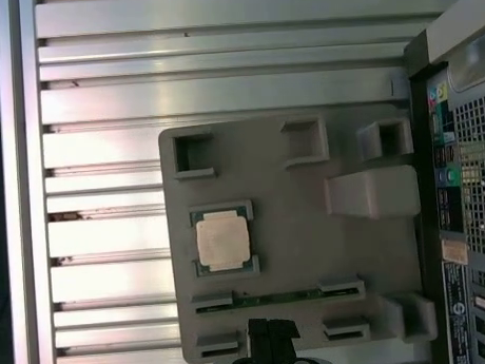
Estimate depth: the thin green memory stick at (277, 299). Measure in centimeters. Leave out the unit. 36.0
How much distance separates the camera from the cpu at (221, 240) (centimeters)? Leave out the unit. 35.2
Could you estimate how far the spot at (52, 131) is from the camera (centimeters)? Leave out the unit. 37.7
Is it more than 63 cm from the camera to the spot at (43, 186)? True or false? false
